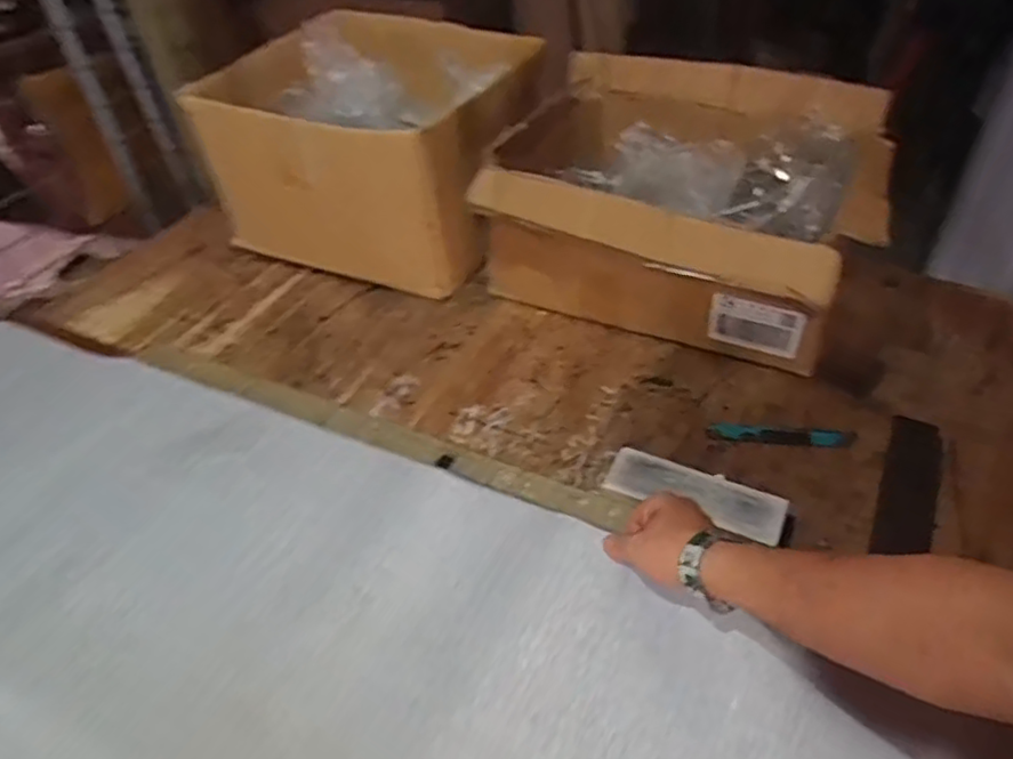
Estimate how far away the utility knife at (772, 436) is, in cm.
82.9
